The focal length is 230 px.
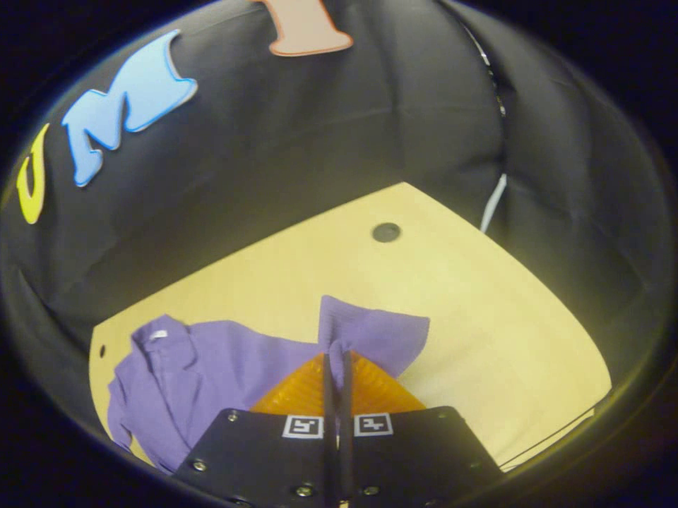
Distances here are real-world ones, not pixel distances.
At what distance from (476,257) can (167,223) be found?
0.538m

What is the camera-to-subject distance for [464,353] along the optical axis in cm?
20.2

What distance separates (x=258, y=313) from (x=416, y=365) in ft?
0.742

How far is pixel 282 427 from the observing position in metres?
0.057

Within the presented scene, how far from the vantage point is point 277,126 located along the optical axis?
1.045ft

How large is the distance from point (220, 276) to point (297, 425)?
40.5cm

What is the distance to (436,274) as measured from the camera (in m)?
0.294

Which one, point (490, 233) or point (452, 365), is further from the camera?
point (490, 233)

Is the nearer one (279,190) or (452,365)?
(452,365)

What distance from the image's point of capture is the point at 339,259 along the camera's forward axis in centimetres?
35.9

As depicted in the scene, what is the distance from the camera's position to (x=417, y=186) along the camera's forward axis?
1.611 ft

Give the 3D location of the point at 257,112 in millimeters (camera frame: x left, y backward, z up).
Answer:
(123, -288, 259)

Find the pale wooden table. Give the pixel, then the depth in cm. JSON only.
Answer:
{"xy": [449, 282], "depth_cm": 27.9}

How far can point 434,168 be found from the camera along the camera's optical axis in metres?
0.465

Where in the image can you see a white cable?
[491,203]

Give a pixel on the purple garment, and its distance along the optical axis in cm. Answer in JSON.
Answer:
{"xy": [215, 367], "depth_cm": 24.6}

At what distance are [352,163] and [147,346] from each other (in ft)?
1.862

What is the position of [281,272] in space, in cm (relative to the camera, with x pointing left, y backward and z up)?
(9.3, -36.8, -3.3)

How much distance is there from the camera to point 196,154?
0.296 metres

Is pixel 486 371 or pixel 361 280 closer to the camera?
pixel 486 371
